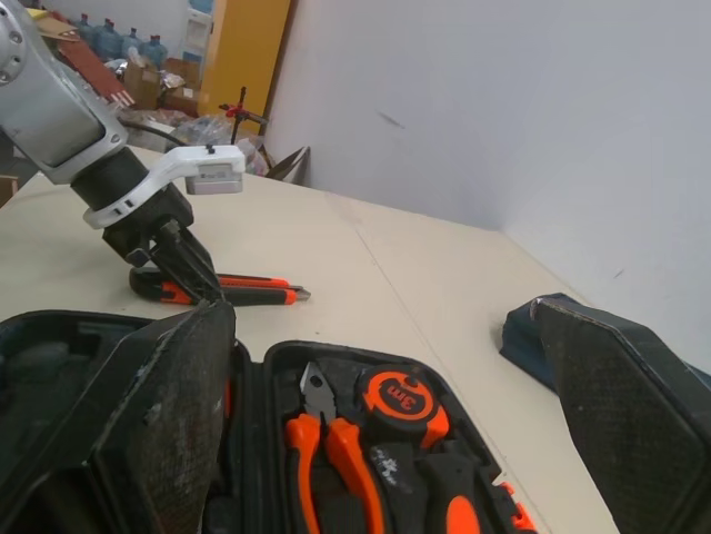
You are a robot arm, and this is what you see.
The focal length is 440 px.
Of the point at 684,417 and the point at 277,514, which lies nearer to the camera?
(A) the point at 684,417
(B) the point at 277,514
(A) the point at 684,417
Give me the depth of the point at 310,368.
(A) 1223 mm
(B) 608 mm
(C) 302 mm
(C) 302 mm
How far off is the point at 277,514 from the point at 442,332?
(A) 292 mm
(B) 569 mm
(A) 292 mm
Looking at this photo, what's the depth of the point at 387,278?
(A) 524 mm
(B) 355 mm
(A) 524 mm
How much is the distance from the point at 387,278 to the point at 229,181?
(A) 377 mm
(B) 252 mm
(B) 252 mm
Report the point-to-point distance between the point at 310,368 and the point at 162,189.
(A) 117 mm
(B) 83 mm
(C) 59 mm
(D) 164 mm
(D) 164 mm
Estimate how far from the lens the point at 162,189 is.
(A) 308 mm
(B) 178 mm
(A) 308 mm
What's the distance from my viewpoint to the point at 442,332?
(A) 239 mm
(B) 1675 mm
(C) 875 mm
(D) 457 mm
(D) 457 mm
